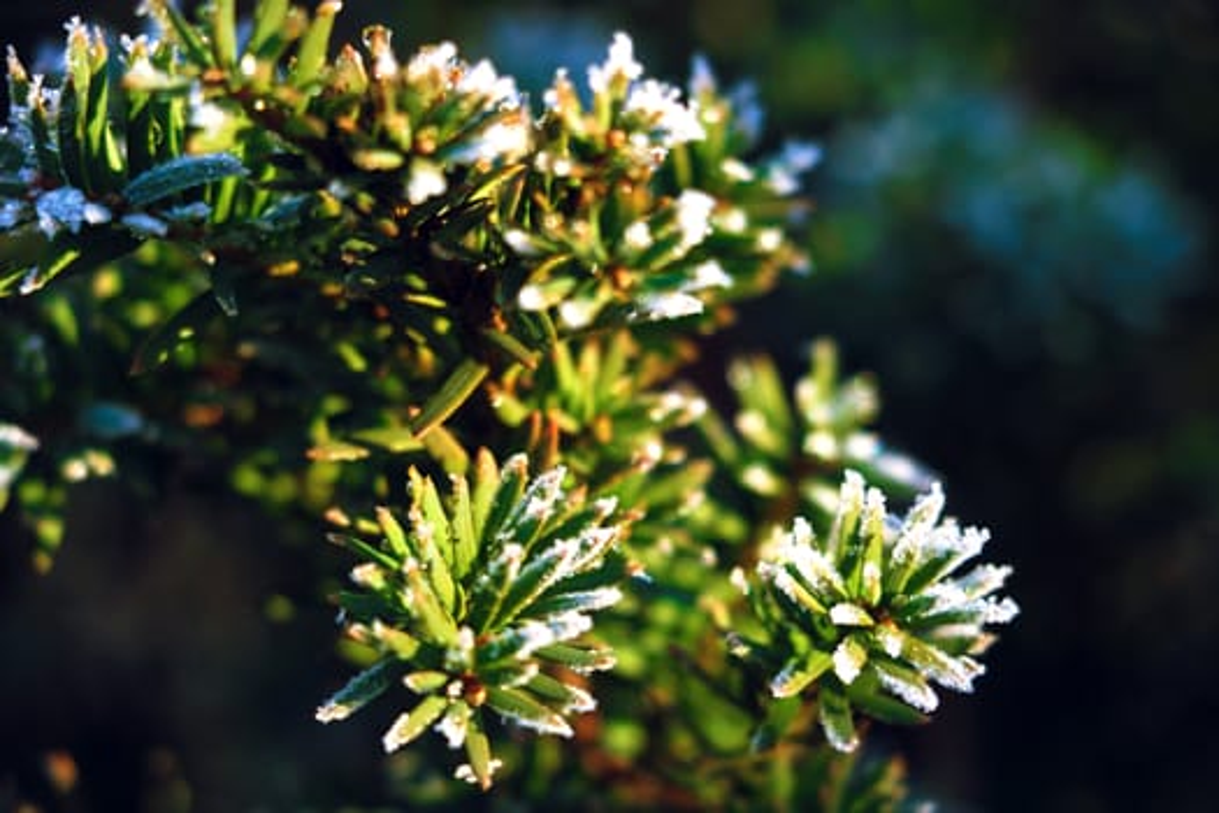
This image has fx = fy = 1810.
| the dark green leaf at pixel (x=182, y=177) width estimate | 0.4 centimetres |
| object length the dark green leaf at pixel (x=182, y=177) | 1.7 centimetres |
